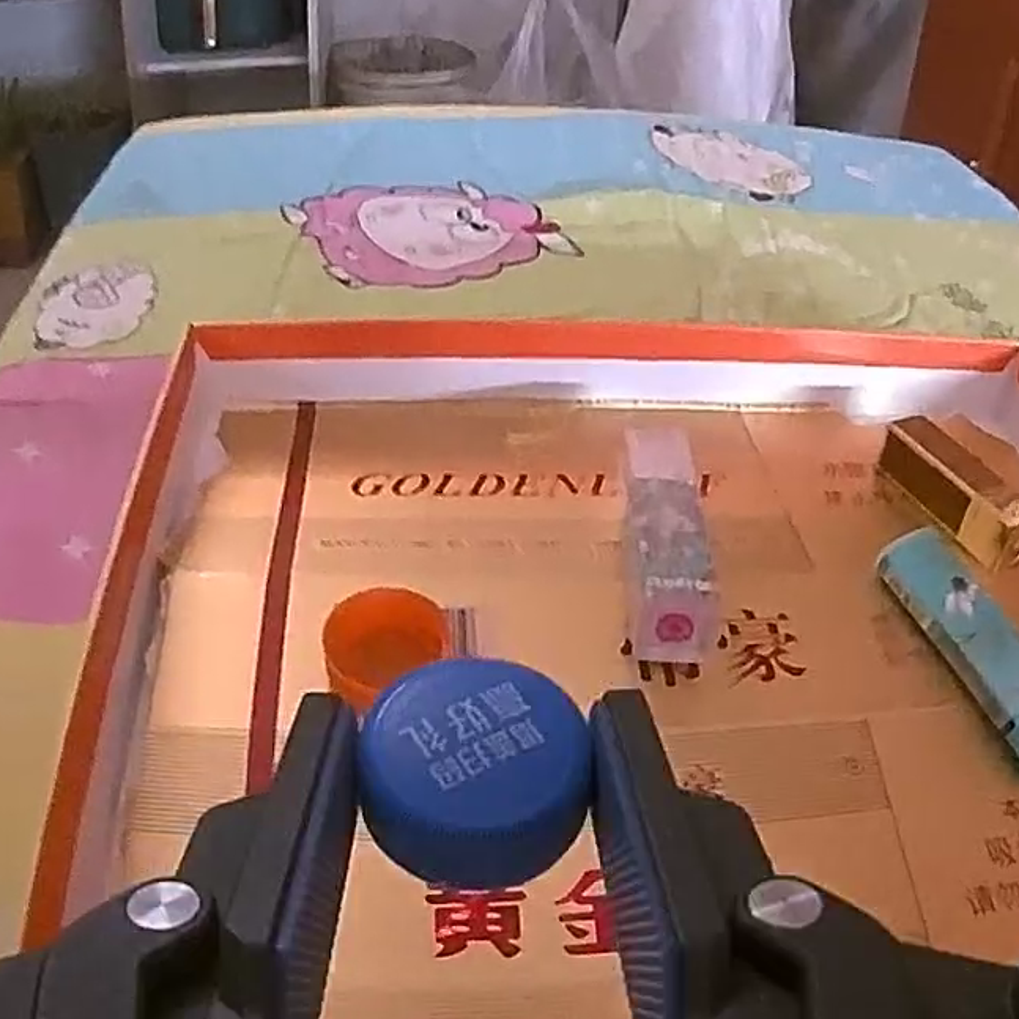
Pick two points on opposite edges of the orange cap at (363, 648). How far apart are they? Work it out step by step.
Real span: about 3.0 cm
Opposite edges: (327, 673), (431, 602)
Apparent span = sqrt((431 - 327)^2 + (673 - 602)^2) = 126 px
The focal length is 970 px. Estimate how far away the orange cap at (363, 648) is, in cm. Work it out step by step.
Distance = focal length * real span / apparent span = 970 * 3.0 / 126 = 23.1 cm
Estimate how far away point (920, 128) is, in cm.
98.5
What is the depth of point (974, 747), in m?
0.220
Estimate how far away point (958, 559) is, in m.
0.251
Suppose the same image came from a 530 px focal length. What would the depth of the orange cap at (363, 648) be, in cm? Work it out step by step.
Distance = focal length * real span / apparent span = 530 * 3.0 / 126 = 12.6 cm
